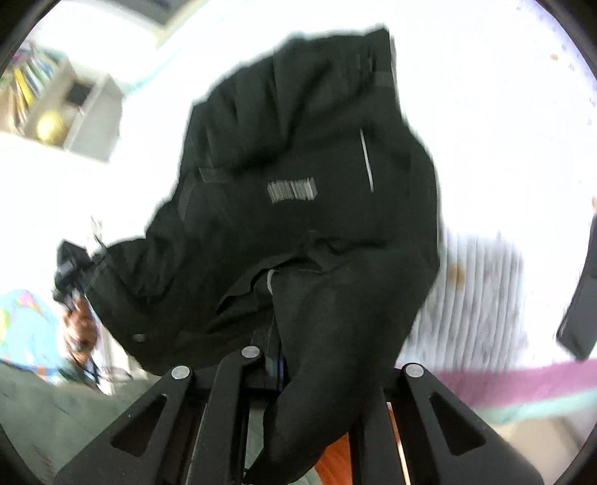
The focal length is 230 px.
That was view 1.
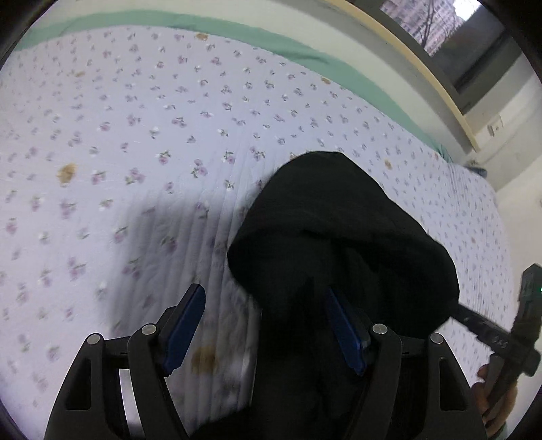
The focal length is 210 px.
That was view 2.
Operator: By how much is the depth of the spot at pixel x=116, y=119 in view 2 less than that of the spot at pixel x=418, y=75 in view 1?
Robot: 0.069 m.
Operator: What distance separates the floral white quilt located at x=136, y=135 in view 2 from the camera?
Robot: 0.149 m.
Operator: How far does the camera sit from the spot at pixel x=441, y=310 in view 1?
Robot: 0.200 m.
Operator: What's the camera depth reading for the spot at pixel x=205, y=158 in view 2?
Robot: 0.173 m.
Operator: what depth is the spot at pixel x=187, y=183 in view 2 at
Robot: 0.158 m.
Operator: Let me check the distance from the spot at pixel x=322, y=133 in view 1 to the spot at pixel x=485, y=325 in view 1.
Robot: 0.291 m.
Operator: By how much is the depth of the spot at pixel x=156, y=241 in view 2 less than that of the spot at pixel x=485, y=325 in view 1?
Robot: 0.033 m.
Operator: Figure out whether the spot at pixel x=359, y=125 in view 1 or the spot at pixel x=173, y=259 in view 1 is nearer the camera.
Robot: The spot at pixel x=359, y=125 in view 1.
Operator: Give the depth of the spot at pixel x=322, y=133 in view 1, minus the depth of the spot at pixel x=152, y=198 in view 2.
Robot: 0.119 m.
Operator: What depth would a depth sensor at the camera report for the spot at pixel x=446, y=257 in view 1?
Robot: 0.202 m.
